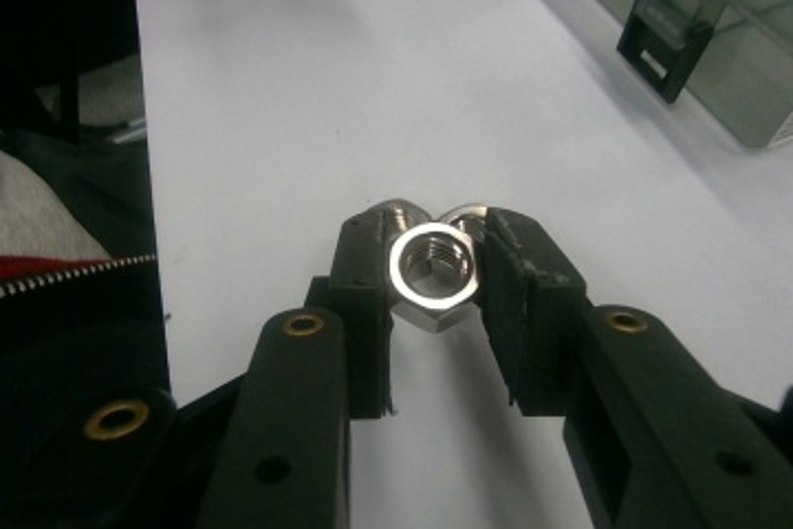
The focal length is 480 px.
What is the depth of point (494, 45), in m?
0.173
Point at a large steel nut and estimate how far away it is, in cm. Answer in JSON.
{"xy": [432, 265], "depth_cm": 11.4}
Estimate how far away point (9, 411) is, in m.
0.133
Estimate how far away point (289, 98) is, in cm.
18.0
